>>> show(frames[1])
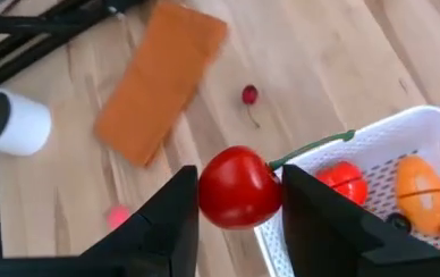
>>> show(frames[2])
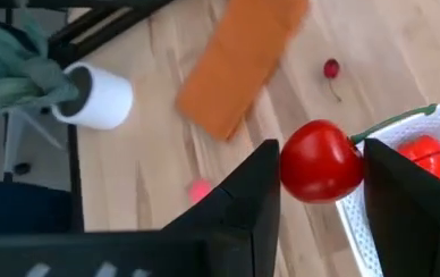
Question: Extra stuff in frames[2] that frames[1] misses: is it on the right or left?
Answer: left

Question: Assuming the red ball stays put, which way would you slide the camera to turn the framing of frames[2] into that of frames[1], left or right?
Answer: right

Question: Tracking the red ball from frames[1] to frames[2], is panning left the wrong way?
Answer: yes

